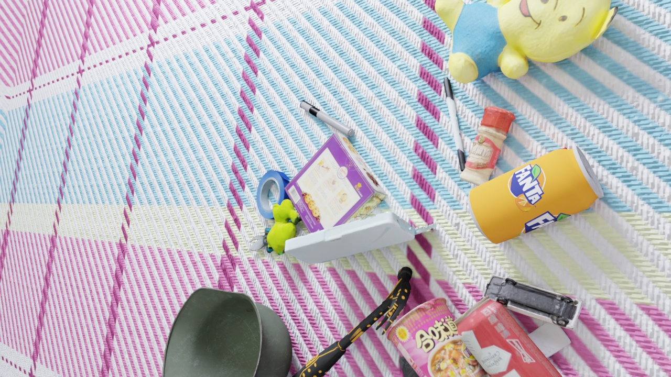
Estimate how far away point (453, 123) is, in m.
0.71
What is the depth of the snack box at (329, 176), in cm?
82.4
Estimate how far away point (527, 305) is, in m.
0.58
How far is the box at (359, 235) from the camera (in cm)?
71.5
